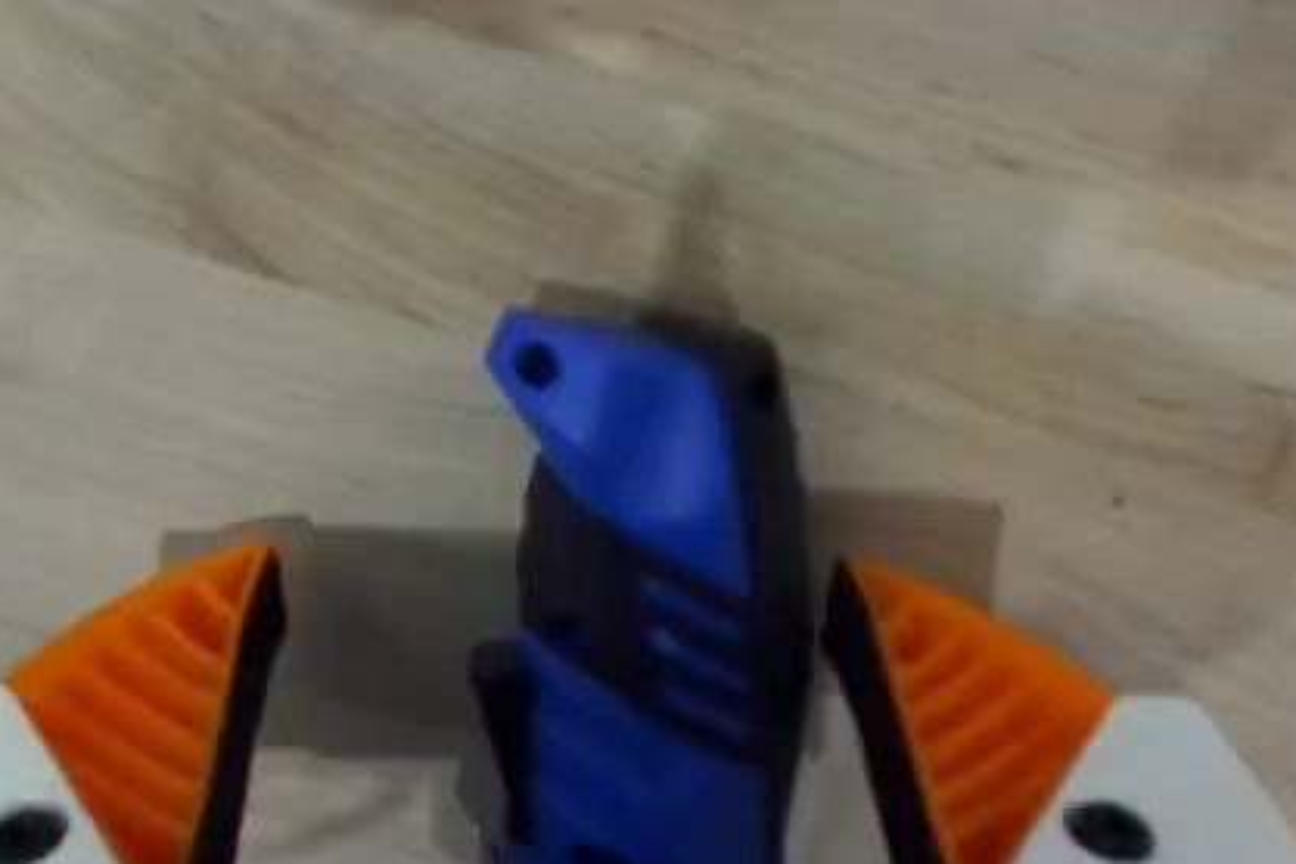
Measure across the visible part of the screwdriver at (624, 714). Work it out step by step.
Real size ≈ 5.6 cm
Endpoints: (482, 711), (802, 719)
Apparent size = √((802 − 482)² + (719 − 711)²) = 320 px
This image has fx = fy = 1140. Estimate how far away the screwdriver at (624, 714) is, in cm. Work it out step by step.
Depth = focal length × real size ÷ apparent size = 1140 × 5.6 ÷ 320 = 19.9 cm
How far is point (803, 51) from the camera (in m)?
0.18
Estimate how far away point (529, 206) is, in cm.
18.9
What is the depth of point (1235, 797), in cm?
14.8
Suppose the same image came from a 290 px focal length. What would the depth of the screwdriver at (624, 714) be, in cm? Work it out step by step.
Depth = focal length × real size ÷ apparent size = 290 × 5.6 ÷ 320 = 5.1 cm
